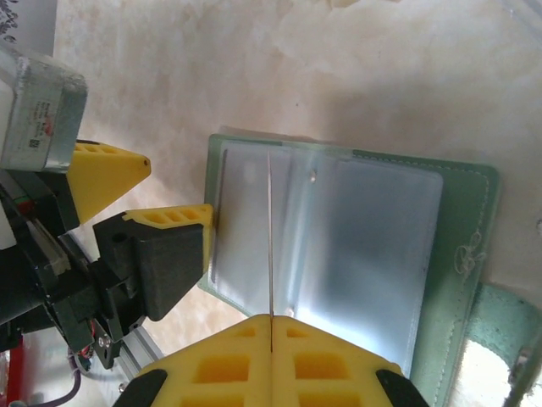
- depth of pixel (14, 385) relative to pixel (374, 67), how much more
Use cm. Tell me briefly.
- Roughly 50.0 cm.
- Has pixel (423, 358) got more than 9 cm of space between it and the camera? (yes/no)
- Yes.
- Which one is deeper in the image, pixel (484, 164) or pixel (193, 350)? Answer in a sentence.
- Pixel (484, 164) sits farther back.
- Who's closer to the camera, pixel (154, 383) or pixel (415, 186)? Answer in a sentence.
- It's pixel (154, 383).
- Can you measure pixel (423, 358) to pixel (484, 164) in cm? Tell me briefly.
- Around 7.8 cm.
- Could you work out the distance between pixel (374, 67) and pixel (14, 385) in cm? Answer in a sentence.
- That's roughly 84.5 cm.
